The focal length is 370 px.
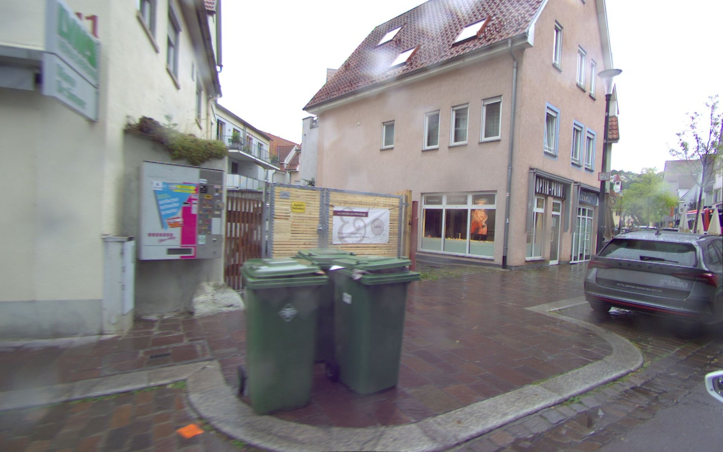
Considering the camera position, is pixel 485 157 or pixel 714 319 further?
pixel 485 157

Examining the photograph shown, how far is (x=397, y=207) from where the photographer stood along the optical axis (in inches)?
342

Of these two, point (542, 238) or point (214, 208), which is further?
point (542, 238)

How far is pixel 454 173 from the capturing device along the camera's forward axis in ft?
40.4

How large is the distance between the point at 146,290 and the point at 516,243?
966 cm

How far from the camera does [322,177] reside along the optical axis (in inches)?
700

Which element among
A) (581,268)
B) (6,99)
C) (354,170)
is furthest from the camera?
(354,170)

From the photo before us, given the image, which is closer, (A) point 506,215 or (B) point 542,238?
(A) point 506,215

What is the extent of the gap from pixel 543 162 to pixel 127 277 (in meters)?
11.9

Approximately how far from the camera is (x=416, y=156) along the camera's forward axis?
13.5 metres

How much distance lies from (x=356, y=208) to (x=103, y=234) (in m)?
4.63

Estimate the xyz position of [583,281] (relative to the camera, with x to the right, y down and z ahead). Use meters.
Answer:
(3.59, 0.83, 6.08)

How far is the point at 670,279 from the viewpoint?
5.19 m

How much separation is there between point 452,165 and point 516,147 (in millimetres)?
2212

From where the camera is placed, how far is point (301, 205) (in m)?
7.20

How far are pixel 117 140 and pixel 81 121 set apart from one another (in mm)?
607

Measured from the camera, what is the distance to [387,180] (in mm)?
14576

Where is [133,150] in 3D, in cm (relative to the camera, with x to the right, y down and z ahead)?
(-301, -98, 483)

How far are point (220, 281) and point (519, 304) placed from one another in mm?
9069

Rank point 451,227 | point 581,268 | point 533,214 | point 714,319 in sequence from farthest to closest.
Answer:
point 451,227
point 533,214
point 581,268
point 714,319

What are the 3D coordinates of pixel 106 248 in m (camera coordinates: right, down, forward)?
(-2.91, 0.21, 4.19)

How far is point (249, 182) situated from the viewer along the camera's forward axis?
31.4 meters

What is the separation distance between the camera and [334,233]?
7644mm
